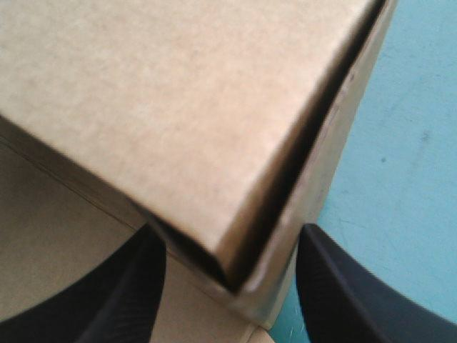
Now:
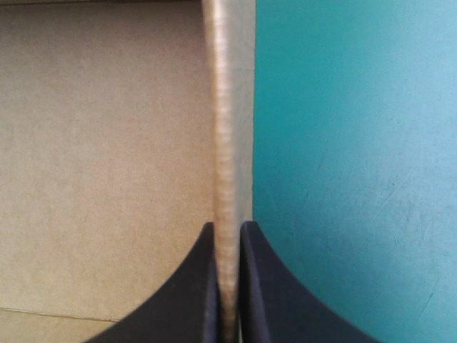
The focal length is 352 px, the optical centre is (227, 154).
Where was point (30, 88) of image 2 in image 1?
out of view
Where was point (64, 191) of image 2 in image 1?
out of view
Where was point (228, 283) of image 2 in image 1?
moved
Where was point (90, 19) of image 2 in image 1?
out of view
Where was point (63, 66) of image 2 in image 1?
out of view
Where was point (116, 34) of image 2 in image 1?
out of view
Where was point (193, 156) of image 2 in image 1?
out of view
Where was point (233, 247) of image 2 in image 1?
moved
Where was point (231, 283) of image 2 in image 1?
moved
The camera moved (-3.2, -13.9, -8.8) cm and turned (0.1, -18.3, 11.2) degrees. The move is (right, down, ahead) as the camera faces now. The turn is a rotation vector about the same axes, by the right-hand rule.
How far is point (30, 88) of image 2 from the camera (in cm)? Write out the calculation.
Same point in image 1: out of view, so can't triangulate
Depth by eye: about 19.5 cm
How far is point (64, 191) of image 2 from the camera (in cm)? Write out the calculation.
Same point in image 1: out of view, so can't triangulate
Depth by eye: about 20.2 cm
